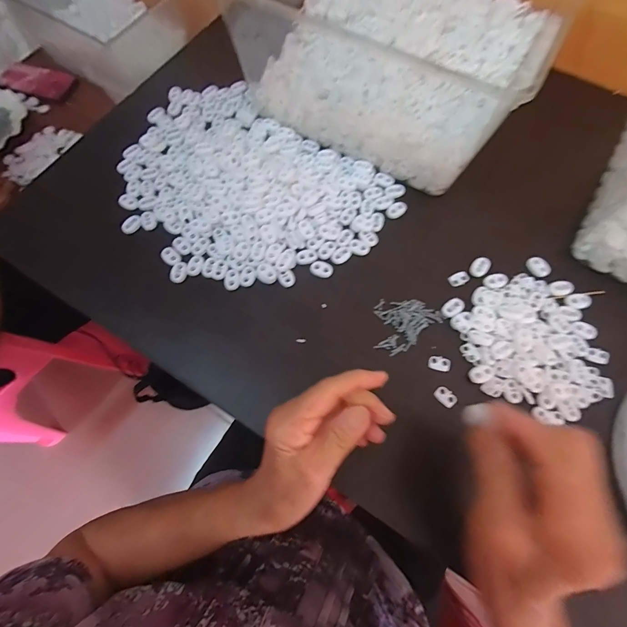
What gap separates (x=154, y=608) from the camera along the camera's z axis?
250 millimetres

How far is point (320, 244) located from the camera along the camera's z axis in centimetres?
36.0

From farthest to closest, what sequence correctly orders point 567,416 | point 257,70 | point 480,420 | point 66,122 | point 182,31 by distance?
1. point 66,122
2. point 182,31
3. point 257,70
4. point 567,416
5. point 480,420

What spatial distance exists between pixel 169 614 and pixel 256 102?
0.510 metres

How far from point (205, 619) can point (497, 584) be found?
0.203 m

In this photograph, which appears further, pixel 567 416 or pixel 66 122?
pixel 66 122

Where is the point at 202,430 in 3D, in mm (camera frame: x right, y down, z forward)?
(-344, 362, 1036)

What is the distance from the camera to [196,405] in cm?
101.9

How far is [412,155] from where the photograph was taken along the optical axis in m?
0.355

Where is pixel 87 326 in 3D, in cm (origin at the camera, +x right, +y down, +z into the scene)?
(-55.5, 3.3, 82.3)

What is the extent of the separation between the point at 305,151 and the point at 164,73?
26.3 centimetres

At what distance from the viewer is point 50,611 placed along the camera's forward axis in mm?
223

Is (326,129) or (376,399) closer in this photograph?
(376,399)

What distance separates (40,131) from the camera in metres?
0.711

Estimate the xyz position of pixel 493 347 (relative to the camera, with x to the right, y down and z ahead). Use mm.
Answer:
(170, 32, 316)

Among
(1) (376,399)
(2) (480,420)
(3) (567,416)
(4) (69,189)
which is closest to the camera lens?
(2) (480,420)

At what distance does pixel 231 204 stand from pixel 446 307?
0.251 meters

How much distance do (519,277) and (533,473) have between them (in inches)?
9.10

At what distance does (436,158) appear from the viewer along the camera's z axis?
0.346 meters

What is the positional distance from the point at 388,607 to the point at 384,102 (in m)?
0.565

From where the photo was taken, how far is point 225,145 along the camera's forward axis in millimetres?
387

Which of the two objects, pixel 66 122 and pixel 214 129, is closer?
pixel 214 129

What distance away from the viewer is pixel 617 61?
1.448 ft
